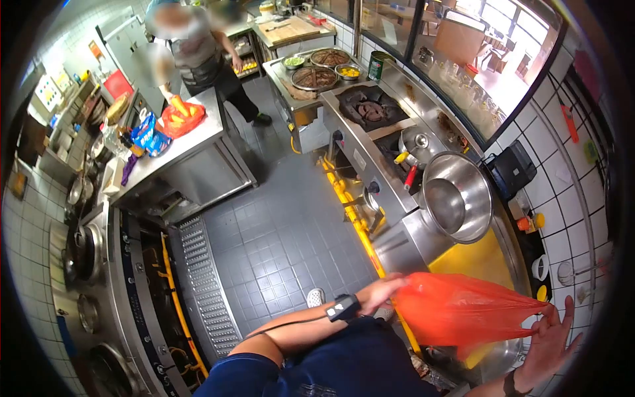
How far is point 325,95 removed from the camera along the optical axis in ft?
3.16

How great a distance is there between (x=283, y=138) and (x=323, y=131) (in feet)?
2.20

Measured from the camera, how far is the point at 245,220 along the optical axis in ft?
5.05

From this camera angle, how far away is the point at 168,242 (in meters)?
1.41

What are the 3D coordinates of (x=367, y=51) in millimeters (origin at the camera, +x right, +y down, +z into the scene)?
(399, -1031, 1155)

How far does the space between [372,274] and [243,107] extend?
1.69 m

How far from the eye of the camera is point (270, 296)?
4.243 feet

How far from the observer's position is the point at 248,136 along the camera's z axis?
188.4 centimetres

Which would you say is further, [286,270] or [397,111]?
[286,270]

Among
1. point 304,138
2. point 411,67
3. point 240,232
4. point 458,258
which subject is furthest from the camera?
point 240,232

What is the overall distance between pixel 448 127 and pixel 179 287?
2120mm

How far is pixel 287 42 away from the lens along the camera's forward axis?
1242mm

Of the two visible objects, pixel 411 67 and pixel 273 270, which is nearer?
pixel 411 67

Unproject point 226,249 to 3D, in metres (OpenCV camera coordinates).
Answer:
(-0.663, 0.419, 1.437)

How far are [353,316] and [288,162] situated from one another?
4.968 feet

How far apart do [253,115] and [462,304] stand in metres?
2.03

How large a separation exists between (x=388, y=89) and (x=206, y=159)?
1.88 m

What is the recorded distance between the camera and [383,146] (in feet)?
2.69

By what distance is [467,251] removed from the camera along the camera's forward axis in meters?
0.60

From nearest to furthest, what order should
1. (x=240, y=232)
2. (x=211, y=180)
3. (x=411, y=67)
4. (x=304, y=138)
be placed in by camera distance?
(x=411, y=67), (x=304, y=138), (x=240, y=232), (x=211, y=180)

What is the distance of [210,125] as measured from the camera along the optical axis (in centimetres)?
96.0

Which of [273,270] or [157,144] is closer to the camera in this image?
[157,144]

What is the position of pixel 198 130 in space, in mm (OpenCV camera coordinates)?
(-624, -354, 958)
